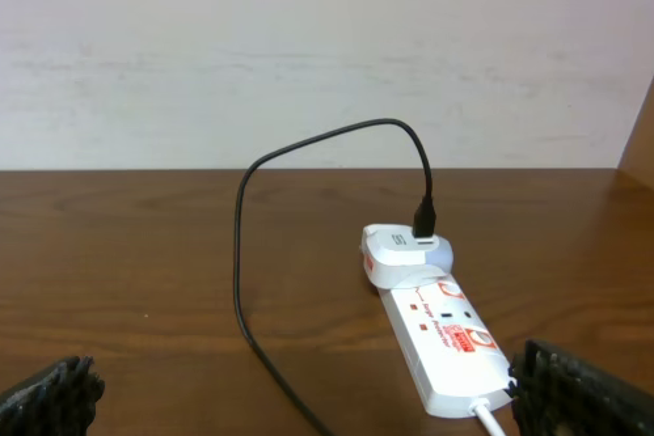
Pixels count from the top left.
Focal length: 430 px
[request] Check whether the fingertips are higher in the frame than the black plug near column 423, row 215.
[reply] No.
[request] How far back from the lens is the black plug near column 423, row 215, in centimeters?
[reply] About 34.5cm.
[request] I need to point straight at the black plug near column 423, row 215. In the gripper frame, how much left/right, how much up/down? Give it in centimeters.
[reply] Right 10.6cm / down 5.9cm.
